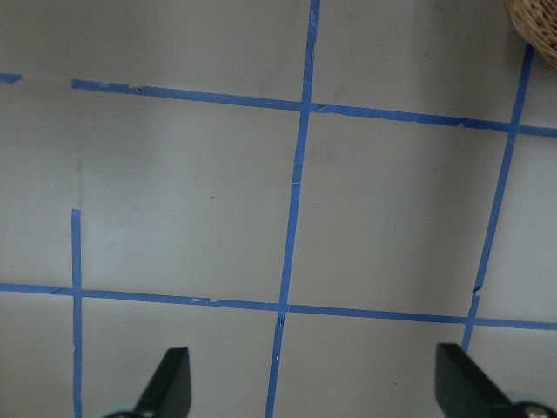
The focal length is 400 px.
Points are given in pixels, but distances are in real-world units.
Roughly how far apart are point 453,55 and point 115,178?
38.9 cm

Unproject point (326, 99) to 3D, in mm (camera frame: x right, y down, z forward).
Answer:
(50, -118, 435)

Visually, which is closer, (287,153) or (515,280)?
(287,153)

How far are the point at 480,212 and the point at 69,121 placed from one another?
0.470 metres

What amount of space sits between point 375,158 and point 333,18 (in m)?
0.152

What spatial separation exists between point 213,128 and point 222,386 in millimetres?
320

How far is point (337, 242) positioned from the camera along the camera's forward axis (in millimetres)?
474

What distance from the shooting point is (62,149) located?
0.438 m

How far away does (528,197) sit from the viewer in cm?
46.9

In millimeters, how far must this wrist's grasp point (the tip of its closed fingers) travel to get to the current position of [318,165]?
312

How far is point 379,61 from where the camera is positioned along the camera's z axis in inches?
16.86

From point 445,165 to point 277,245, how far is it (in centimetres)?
21.1

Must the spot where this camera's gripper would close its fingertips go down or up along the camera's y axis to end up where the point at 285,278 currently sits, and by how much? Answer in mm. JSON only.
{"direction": "down", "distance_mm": 25}

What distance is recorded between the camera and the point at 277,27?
417 millimetres

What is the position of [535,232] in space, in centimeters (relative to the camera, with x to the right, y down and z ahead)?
(30.3, 2.7, 47.9)

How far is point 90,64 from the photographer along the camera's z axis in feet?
1.373

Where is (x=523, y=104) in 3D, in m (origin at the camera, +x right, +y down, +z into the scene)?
(0.268, -0.115, 0.444)

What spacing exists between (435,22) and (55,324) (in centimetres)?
55.0

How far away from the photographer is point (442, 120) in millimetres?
445

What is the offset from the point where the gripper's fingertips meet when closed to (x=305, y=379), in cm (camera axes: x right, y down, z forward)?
(2.0, 15.9, 35.4)

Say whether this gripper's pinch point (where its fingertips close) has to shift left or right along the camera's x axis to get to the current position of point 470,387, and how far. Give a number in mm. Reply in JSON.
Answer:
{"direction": "right", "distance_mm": 44}

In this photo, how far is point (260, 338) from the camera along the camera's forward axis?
499 mm

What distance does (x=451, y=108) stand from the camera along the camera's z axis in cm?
44.2

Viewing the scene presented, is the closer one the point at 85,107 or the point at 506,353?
the point at 85,107

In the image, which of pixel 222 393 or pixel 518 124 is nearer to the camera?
pixel 518 124

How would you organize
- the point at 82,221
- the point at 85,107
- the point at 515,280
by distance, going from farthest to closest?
the point at 515,280, the point at 82,221, the point at 85,107

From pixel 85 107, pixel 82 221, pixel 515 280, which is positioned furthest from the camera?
pixel 515 280
